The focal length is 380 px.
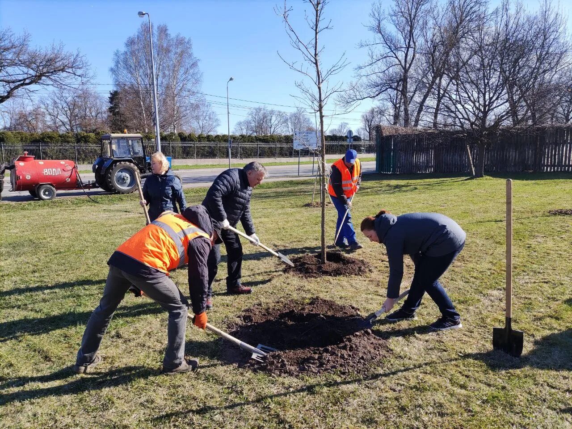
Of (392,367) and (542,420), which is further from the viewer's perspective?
(392,367)

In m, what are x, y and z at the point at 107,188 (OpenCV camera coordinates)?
(-6.89, -0.99, 14.49)

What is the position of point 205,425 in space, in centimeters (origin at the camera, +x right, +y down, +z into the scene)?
(-59, 154, 275)

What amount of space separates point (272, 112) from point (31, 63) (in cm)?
5370

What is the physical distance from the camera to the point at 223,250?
748 centimetres

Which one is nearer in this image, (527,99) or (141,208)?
(141,208)

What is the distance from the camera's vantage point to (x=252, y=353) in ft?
11.7

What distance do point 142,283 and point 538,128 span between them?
67.6 feet

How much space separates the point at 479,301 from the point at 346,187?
2.95 metres

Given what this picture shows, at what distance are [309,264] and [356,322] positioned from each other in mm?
1987

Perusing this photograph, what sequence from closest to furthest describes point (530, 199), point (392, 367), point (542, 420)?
point (542, 420)
point (392, 367)
point (530, 199)

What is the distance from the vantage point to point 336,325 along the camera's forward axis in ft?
13.2

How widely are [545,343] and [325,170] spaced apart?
10802 mm

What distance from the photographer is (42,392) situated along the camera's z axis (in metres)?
3.14

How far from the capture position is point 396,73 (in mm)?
31422

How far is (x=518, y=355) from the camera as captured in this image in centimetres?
343

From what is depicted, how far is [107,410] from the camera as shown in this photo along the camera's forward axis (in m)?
2.92

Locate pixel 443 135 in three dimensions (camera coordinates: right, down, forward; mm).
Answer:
(8128, -4081, 19375)

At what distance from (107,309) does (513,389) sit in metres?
3.36

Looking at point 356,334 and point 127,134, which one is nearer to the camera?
point 356,334

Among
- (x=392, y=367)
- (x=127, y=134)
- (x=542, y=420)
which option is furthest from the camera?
(x=127, y=134)

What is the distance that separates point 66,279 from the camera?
18.8 ft

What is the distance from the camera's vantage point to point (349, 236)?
23.2ft
